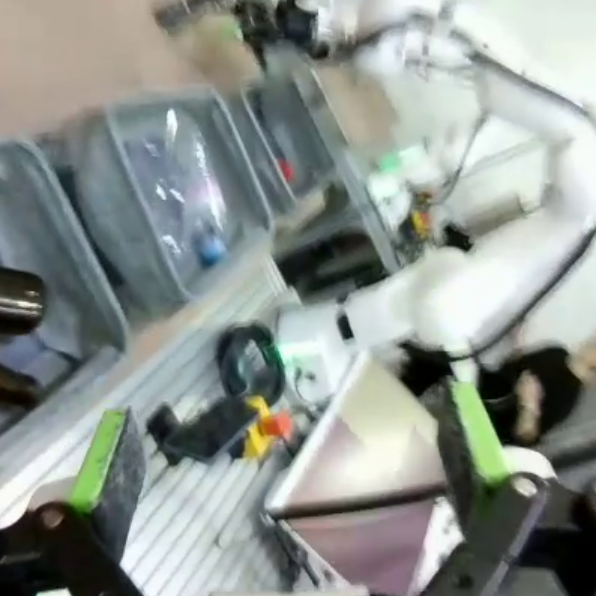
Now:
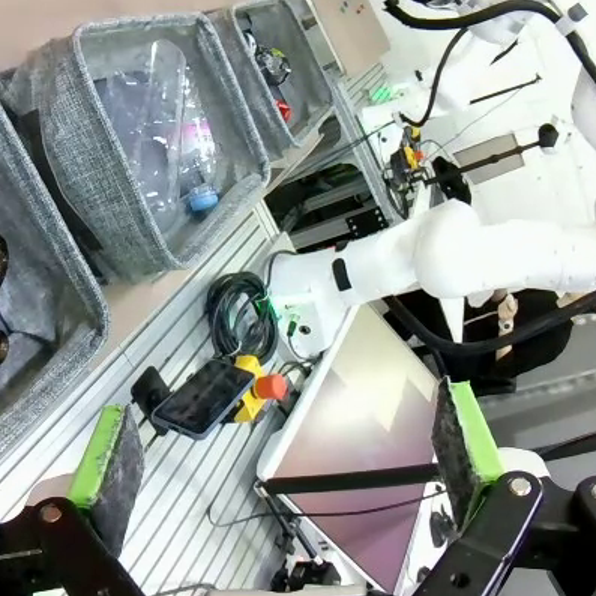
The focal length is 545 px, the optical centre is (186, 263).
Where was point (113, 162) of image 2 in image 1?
[136, 210]
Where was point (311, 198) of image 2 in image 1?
[323, 265]
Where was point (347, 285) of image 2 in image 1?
[350, 334]
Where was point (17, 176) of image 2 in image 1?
[55, 218]
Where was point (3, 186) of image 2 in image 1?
[43, 227]
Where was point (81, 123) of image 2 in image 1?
[110, 177]
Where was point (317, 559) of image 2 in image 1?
[321, 584]
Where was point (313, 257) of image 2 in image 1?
[317, 309]
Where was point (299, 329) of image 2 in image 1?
[305, 375]
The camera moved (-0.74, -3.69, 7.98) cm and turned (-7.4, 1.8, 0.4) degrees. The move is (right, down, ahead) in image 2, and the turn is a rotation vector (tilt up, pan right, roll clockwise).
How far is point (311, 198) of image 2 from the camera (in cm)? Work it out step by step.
Match in image 1: (323, 265)
Lens distortion: small
Without the rotation = (323, 265) rotated by (7.4, -1.8, -0.4) degrees = (306, 194)
Shift in x = 306 - 311 = -5 px, too small to triangulate
Estimated depth ≈ 241.5 cm
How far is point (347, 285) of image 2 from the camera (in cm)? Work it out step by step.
Match in image 1: (350, 334)
Lens distortion: too large to triangulate
Estimated depth ≈ 90.6 cm
